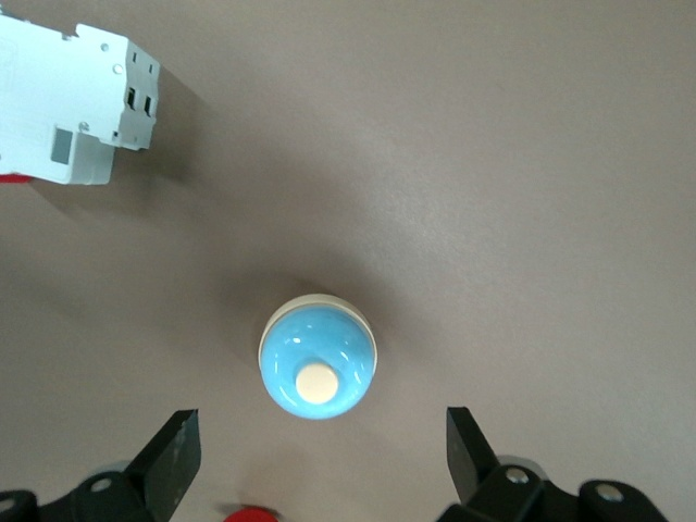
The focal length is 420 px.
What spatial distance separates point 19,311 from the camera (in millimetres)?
221

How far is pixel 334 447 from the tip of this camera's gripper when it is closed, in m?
0.095

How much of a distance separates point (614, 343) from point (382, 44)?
0.694 feet

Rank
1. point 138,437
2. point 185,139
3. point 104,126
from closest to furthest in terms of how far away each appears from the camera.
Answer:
point 104,126 < point 185,139 < point 138,437

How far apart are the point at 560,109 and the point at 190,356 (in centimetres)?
23.9

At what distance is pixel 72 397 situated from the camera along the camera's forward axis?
0.759 ft

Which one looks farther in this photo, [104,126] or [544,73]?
[544,73]

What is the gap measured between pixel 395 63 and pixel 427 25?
24 mm

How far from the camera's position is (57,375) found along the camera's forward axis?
229 millimetres

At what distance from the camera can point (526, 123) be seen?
219mm

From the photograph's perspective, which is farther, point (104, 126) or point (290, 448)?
point (290, 448)

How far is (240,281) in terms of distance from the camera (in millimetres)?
226

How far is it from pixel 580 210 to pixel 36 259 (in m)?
0.291

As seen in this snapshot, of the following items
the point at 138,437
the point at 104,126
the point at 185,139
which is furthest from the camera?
the point at 138,437

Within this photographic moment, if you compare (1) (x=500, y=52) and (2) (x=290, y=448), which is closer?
(1) (x=500, y=52)

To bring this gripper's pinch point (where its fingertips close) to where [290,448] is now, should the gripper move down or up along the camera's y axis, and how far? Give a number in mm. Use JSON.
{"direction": "down", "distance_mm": 49}

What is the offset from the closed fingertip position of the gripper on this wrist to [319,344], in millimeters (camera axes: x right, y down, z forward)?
(-4, -21, 36)

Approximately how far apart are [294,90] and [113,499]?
0.602 feet

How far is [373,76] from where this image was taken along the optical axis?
21.1 centimetres

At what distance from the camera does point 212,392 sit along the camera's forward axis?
0.236m

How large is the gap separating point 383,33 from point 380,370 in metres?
0.178

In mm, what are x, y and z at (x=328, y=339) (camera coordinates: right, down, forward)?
(-10, 37, 201)

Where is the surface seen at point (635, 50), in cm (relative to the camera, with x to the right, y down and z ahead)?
(14.8, -11.0, 21.6)

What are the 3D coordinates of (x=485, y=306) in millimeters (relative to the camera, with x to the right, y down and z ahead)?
(76, 24, 236)

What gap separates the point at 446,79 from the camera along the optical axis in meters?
0.213

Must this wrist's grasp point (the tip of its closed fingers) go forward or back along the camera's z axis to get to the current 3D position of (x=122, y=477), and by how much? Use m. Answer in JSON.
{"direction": "back", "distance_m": 0.057}

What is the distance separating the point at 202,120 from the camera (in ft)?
0.691
